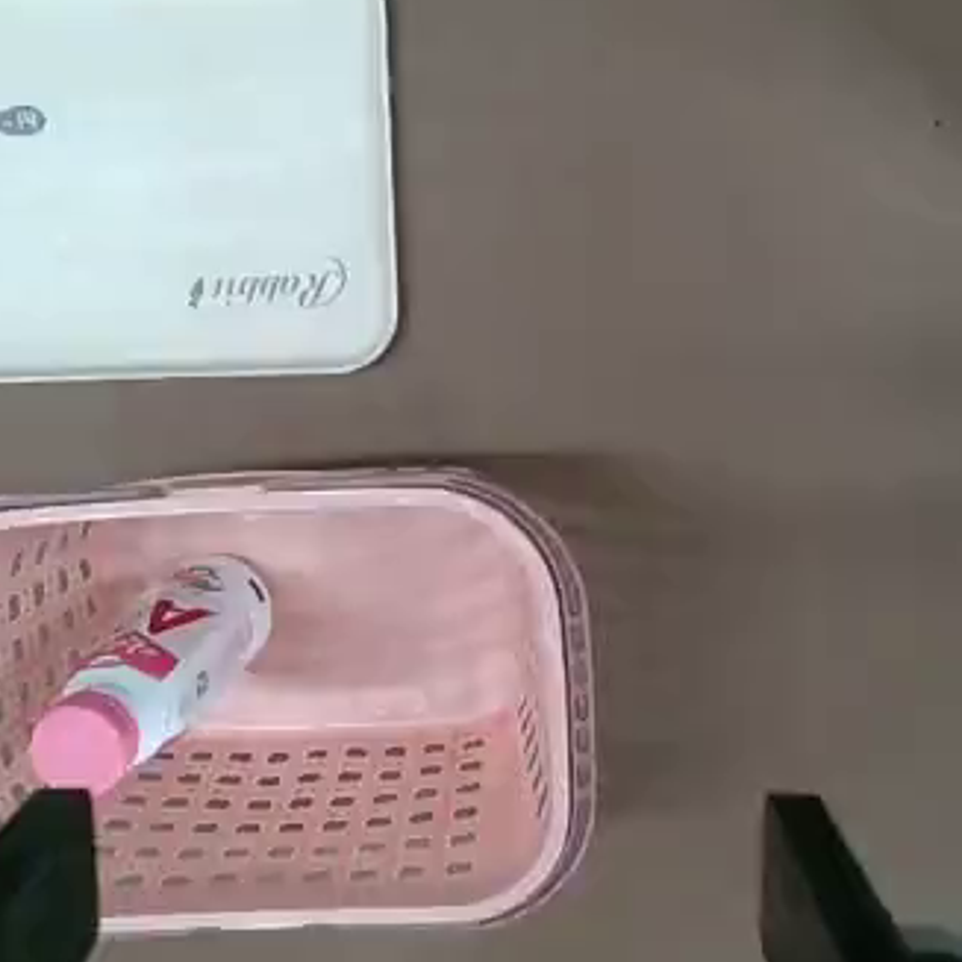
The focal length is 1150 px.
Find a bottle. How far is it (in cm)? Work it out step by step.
Location: (154, 672)
Edges: (112, 639), (192, 722)
Apparent size = sqrt((192 - 112)**2 + (722 - 639)**2) = 115 px
Real size ~ 5.1 cm
Depth = focal length * real size / apparent size = 1150 * 5.1 / 115 = 51.0 cm
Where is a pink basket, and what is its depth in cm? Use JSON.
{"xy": [557, 692], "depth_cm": 47.0}
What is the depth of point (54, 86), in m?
0.612
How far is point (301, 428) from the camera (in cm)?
63.6
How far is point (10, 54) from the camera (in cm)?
61.1
